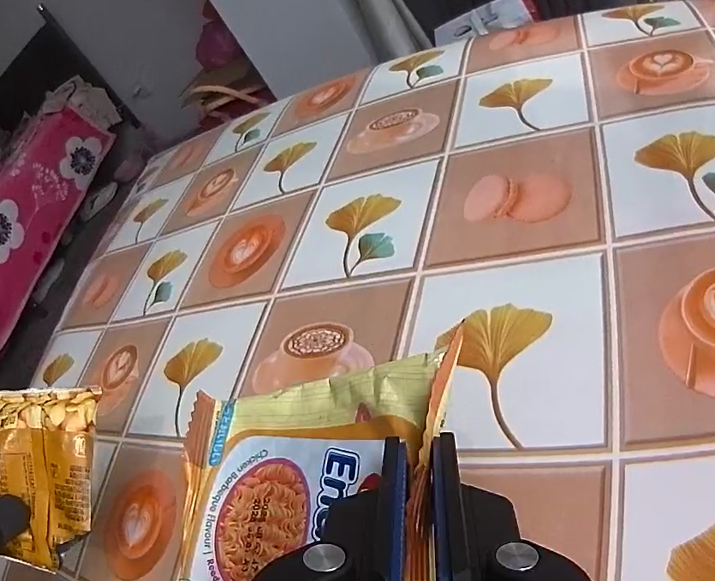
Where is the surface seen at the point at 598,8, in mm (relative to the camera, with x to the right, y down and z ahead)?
(472, -595, 895)

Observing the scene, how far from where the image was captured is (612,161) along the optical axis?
0.25 metres

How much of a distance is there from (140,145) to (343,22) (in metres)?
1.74

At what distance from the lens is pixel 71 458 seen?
202mm

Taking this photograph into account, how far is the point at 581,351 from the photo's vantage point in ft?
0.64

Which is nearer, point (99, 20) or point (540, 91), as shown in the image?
point (540, 91)

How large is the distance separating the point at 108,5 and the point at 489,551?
2.46m

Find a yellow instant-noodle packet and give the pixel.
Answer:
(276,492)

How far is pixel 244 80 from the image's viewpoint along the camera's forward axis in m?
1.29

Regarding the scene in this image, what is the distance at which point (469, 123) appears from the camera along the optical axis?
1.116 feet

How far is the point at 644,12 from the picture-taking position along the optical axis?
33.8 centimetres

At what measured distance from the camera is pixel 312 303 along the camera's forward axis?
0.976 ft

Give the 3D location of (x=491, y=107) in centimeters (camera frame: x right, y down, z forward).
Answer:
(8.9, -12.7, 34.1)

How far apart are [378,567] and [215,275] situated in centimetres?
32.0

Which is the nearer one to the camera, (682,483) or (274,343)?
(682,483)

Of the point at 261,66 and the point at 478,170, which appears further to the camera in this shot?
the point at 261,66

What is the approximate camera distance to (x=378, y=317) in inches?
10.43

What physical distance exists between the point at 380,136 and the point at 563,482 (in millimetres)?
289
